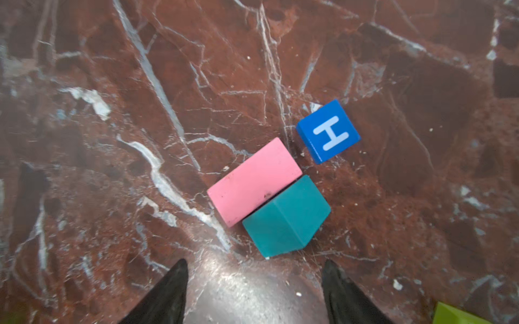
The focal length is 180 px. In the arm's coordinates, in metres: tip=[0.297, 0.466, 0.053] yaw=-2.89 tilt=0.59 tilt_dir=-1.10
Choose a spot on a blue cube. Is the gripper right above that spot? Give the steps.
Blue cube: pixel (327, 131)
Going straight down, the gripper lands at: (258, 245)
Gap right in the picture ≈ 0.048 m
Gap up in the picture ≈ 0.072 m
Picture right, in the arm's axes = (cos(yaw), sin(yaw)) = (cos(-2.89), sin(-2.89)) = (-0.969, -0.249)
Picture up, in the arm's axes = (-sin(yaw), cos(yaw)) = (0.249, -0.969)
Move = gap right × picture right + gap up × picture up = 0.048 × (-0.969, -0.249) + 0.072 × (0.249, -0.969) = (-0.029, -0.082) m
Goal = tip + move = (0.297, 0.466) + (-0.029, -0.082) = (0.268, 0.384) m
Distance to move = √((-0.029)² + (-0.082)²) = 0.087 m
Lined up (within 0.02 m)? 0.087 ≥ 0.02, so no
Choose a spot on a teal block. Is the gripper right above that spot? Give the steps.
Teal block: pixel (282, 226)
Going straight down, the gripper lands at: (258, 245)
Gap right in the picture ≈ 0.016 m
Gap up in the picture ≈ 0.015 m
Picture right, in the arm's axes = (cos(yaw), sin(yaw)) = (cos(-2.89), sin(-2.89)) = (-0.969, -0.249)
Picture up, in the arm's axes = (-sin(yaw), cos(yaw)) = (0.249, -0.969)
Move = gap right × picture right + gap up × picture up = 0.016 × (-0.969, -0.249) + 0.015 × (0.249, -0.969) = (-0.012, -0.019) m
Goal = tip + move = (0.297, 0.466) + (-0.012, -0.019) = (0.285, 0.447) m
Distance to move = √((-0.012)² + (-0.019)²) = 0.022 m
Lined up (within 0.02 m)? 0.022 ≥ 0.02, so no
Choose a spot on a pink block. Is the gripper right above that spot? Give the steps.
Pink block: pixel (269, 170)
Going straight down, the gripper lands at: (258, 245)
Gap right in the picture ≈ 0.009 m
Gap up in the picture ≈ 0.048 m
Picture right, in the arm's axes = (cos(yaw), sin(yaw)) = (cos(-2.89), sin(-2.89)) = (-0.969, -0.249)
Picture up, in the arm's axes = (-sin(yaw), cos(yaw)) = (0.249, -0.969)
Move = gap right × picture right + gap up × picture up = 0.009 × (-0.969, -0.249) + 0.048 × (0.249, -0.969) = (0.003, -0.049) m
Goal = tip + move = (0.297, 0.466) + (0.003, -0.049) = (0.300, 0.417) m
Distance to move = √(0.003² + (-0.049)²) = 0.049 m
Lined up (within 0.02 m)? 0.049 ≥ 0.02, so no
